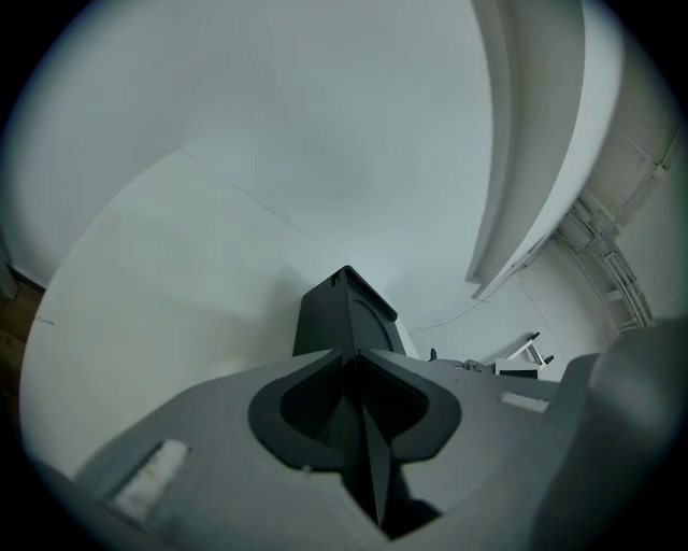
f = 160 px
> quick q: the surface at (356, 123) farther from cam than the surface at (377, 143)? Answer in JSON.
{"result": false}
> How much more depth does the surface at (241, 138) have than the surface at (211, 319) in m? Answer in JSON.
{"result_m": 0.054}
> Work out how far the surface at (319, 228) is from the camera's viewpoint. Give it in m. Answer in JSON.
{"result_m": 0.342}
> What is the distance between the camera and the surface at (278, 145) in m? Answer in JSON.
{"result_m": 0.189}
